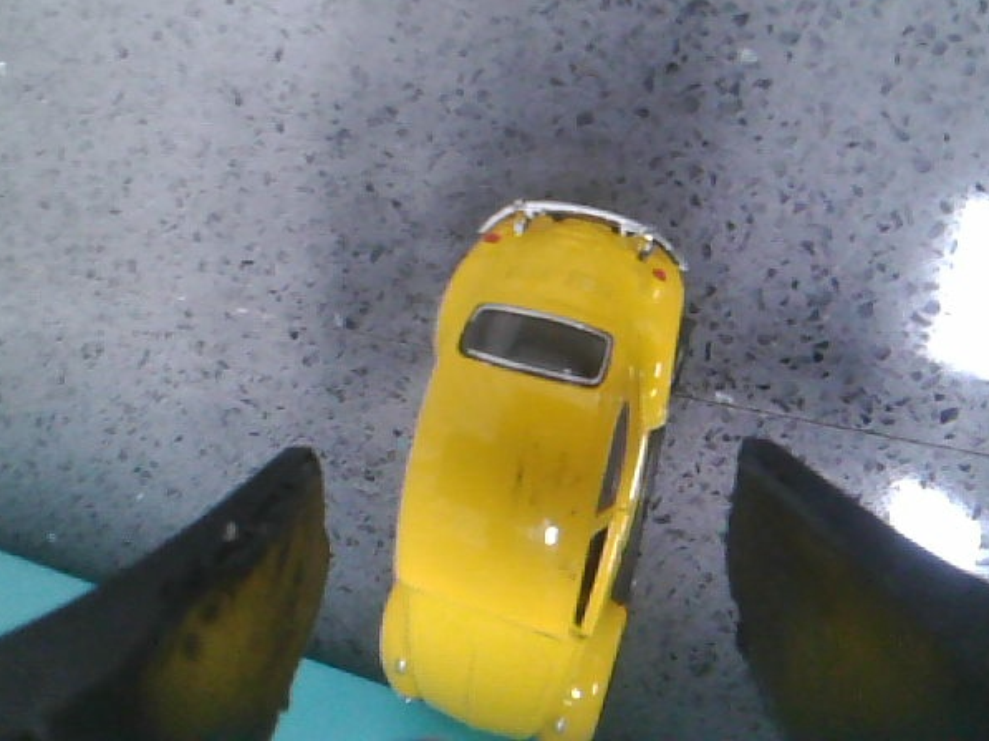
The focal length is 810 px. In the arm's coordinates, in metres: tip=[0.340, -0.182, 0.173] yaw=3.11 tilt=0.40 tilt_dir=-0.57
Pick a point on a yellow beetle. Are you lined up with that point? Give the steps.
Yellow beetle: pixel (557, 347)
Going straight down, the gripper lands at: (546, 505)
Error right in the image ≈ -0.002 m
Error up in the image ≈ 0.024 m
Image right, in the arm's axes = (cos(yaw), sin(yaw)) = (cos(3.11), sin(3.11)) = (-1.000, 0.032)
Image up, in the arm's axes = (-sin(yaw), cos(yaw)) = (-0.032, -1.000)
Move = error right × image right + error up × image up = -0.002 × (-1.000, 0.032) + 0.024 × (-0.032, -1.000) = (0.001, -0.024) m
New position = tip + move = (0.340, -0.182) + (0.001, -0.024) = (0.341, -0.206) m
Distance to move = √(0.001² + (-0.024)²) = 0.024 m
Lined up (within 0.02 m)? 0.024 ≥ 0.02, so no
